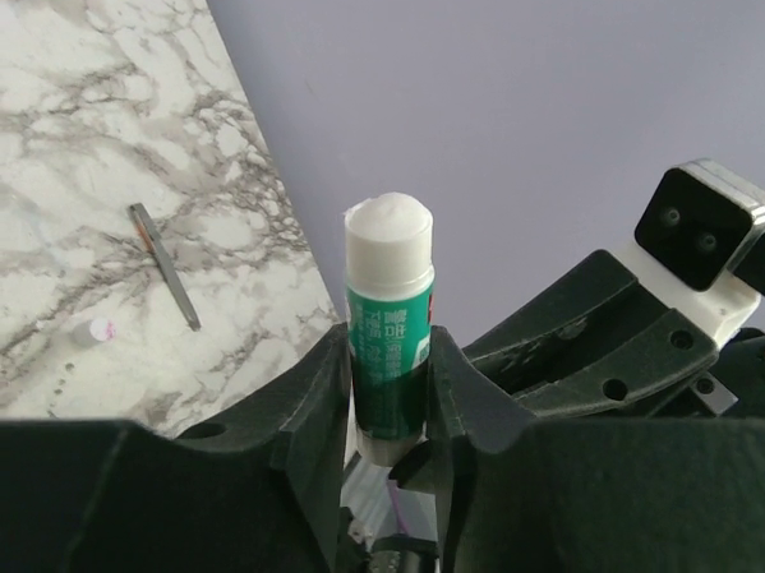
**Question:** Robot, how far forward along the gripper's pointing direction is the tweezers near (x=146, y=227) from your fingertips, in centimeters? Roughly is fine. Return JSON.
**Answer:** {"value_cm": 24}

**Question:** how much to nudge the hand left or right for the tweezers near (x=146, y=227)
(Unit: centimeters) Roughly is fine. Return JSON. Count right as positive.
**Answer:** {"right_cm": -24}

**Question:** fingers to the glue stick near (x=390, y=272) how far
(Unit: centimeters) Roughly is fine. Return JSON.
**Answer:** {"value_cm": 5}

